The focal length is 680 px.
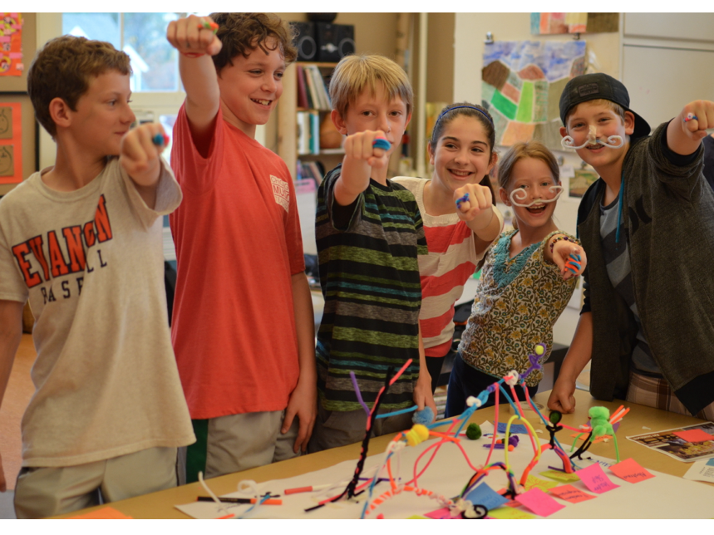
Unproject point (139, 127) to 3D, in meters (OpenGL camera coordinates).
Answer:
(-0.32, 0.21, -1.01)

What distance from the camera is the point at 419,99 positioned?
5.34m

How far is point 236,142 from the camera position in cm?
133

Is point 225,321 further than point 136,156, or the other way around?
point 225,321

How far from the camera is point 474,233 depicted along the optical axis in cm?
154

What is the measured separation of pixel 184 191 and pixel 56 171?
0.22 metres

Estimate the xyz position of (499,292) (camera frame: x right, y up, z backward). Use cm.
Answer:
(34, -6, -161)

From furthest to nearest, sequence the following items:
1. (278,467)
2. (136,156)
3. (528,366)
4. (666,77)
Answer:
(666,77), (528,366), (278,467), (136,156)

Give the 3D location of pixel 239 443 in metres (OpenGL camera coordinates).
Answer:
(-0.22, -0.33, -1.29)

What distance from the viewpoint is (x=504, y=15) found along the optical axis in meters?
3.69

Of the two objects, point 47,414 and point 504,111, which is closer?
point 47,414

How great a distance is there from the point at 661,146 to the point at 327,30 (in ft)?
12.8

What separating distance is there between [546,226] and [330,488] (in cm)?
86

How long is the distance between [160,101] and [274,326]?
3846 mm

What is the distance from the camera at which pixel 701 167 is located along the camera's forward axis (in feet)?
4.52

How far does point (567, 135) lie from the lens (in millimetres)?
1658

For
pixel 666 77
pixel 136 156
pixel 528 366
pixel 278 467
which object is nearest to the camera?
pixel 136 156

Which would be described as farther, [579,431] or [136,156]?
[579,431]

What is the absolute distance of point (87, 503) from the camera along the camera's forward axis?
1.14m

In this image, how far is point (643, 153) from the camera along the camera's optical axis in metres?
1.50

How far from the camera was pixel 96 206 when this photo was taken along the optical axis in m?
1.12

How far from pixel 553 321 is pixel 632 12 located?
2.20 m

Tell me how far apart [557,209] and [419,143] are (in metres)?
1.90
